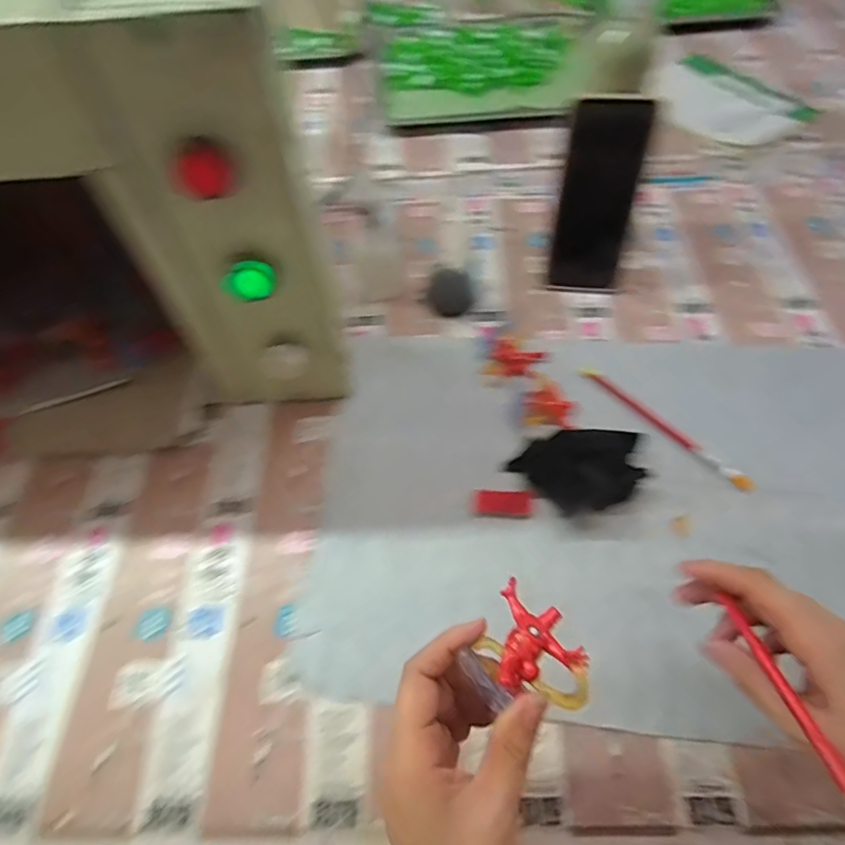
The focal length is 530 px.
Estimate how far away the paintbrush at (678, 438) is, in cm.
43.1
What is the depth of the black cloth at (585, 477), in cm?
39.4
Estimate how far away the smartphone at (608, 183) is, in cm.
46.6
